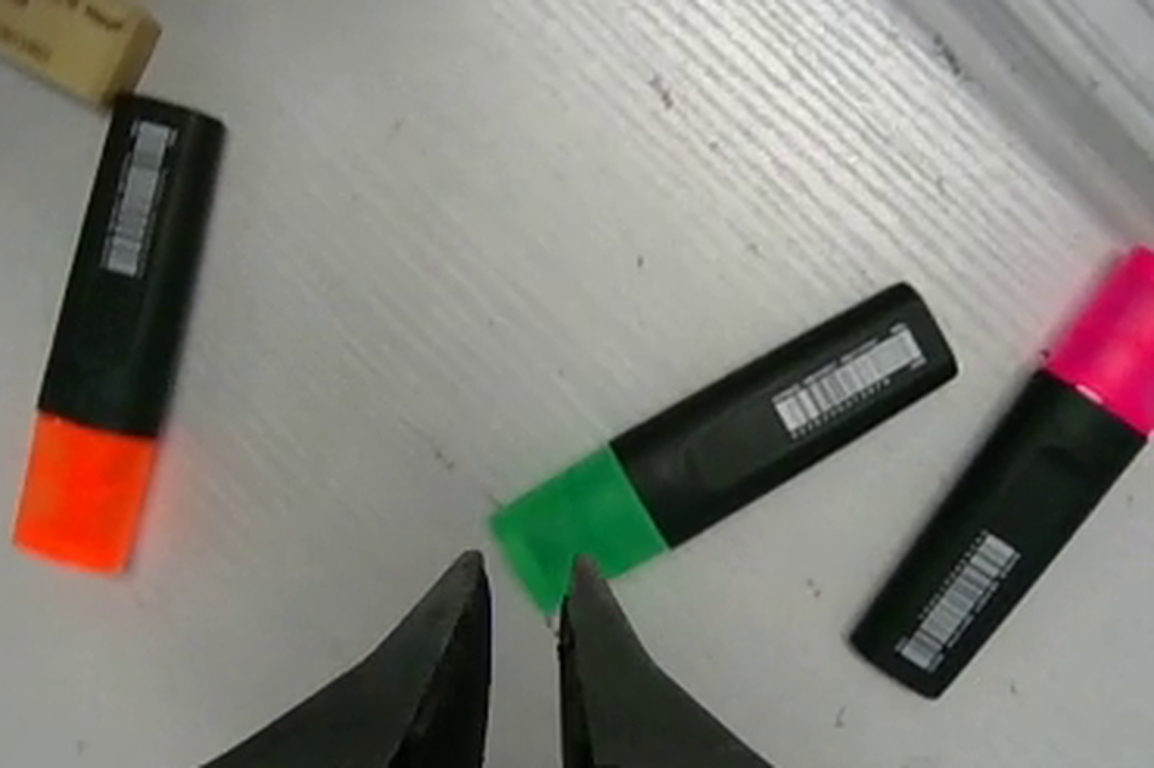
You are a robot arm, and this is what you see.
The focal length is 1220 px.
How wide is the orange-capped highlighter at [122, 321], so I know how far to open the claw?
The orange-capped highlighter at [122, 321]: about 2.6 cm.

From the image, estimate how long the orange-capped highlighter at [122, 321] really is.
Maybe 10.3 cm.

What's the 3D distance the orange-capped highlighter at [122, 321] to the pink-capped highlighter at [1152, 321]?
It's about 21.8 cm.

